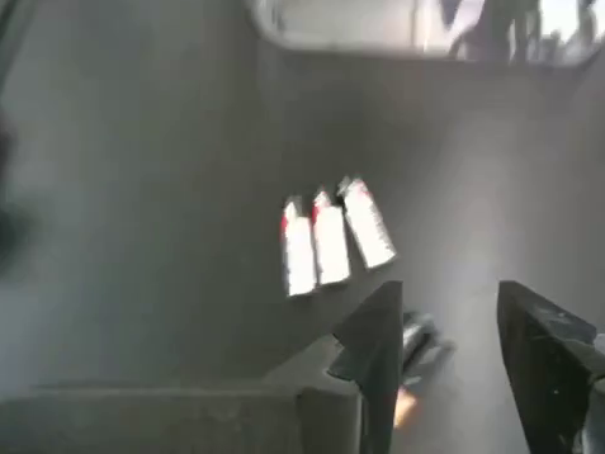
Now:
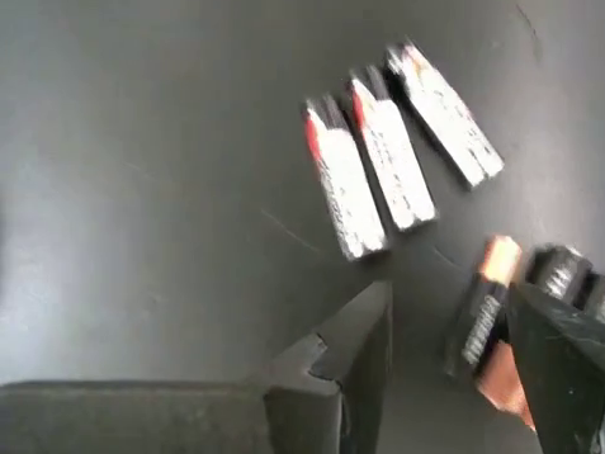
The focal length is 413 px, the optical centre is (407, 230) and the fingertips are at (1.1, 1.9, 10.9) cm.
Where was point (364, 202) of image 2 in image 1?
[306, 264]
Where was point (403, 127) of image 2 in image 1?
[342, 224]
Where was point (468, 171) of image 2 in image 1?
[371, 258]
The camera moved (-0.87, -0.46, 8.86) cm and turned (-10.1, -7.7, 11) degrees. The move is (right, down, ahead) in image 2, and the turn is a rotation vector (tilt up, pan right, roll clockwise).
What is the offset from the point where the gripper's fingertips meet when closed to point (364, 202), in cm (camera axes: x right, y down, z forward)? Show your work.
In image 1: (306, 264)
Lens distortion: small
With the camera's turn undone = (306, 264) rotated by (10.1, 7.7, -11) degrees = (364, 204)
Parallax in y = 204 − 202 = 2 px, too small to triangulate
Depth by eye ≈ 12.7 cm
Right of the camera = (x − centre x) × depth / focal length = (364 − 407) × 12.7 / 413 = -1.3 cm
Down from the camera = (y − centre y) × depth / focal length = (202 − 230) × 12.7 / 413 = -0.9 cm
Offset = (right, down, depth) − fingertips = (-1.3, -0.9, 12.7) − (1.1, 1.9, 10.9) = (-2.4, -2.8, 1.8) cm
Between the fingers? no
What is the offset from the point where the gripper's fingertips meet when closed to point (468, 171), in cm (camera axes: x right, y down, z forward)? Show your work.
In image 1: (371, 258)
Lens distortion: small
With the camera's turn undone = (371, 258) rotated by (10.1, 7.7, -11) degrees = (425, 186)
Parallax in x = 425 − 468 = -43 px
Pixels from centre = 425 − 407 = 18 px
Depth = (focal length × move right − pixels from centre × move ahead) / parallax = (413 × (-0.87) − 18 × 8.86) / (-43) = (-359.31 − 159.48) / (-43) = -518.79 / (-43) = 12.1 cm
Right of the camera = (x − centre x) × depth / focal length = (468 − 407) × 12.1 / 413 = 1.8 cm
Down from the camera = (y − centre y) × depth / focal length = (171 − 230) × 12.1 / 413 = -1.7 cm
Offset = (right, down, depth) − fingertips = (1.8, -1.7, 12.1) − (1.1, 1.9, 10.9) = (0.7, -3.6, 1.2) cm
Between the fingers? no
